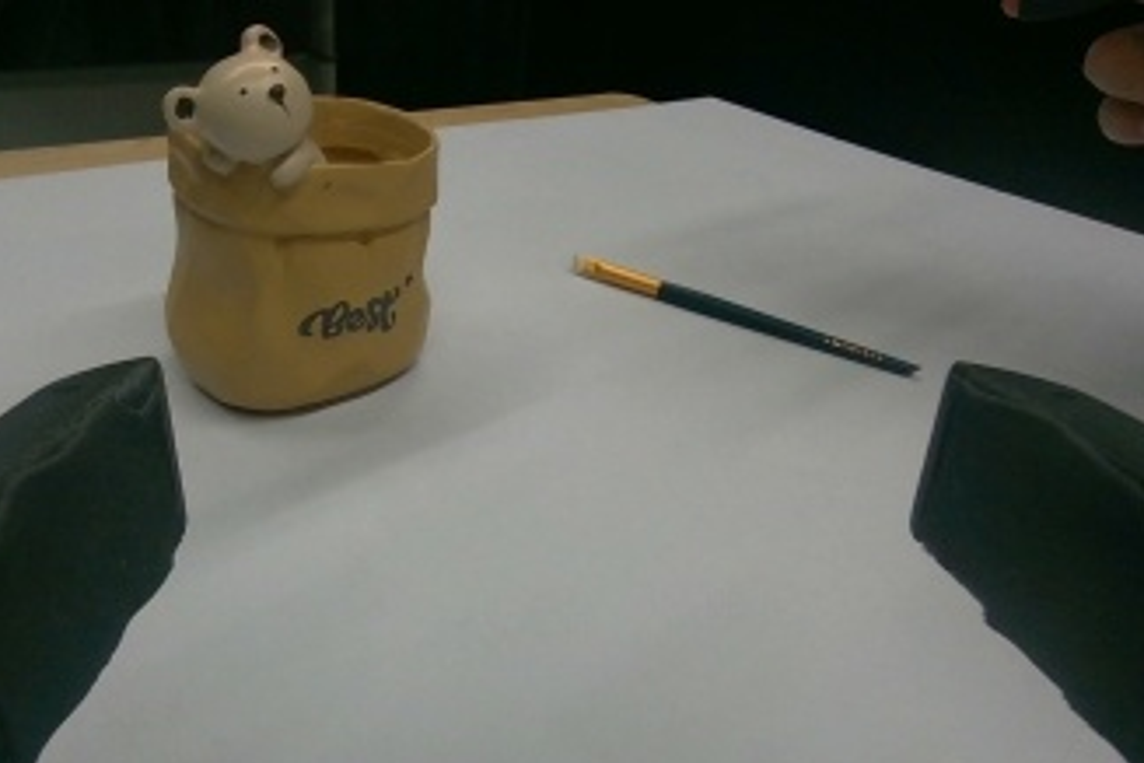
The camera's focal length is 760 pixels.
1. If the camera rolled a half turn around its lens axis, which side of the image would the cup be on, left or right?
right
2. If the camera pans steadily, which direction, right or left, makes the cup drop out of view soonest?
right
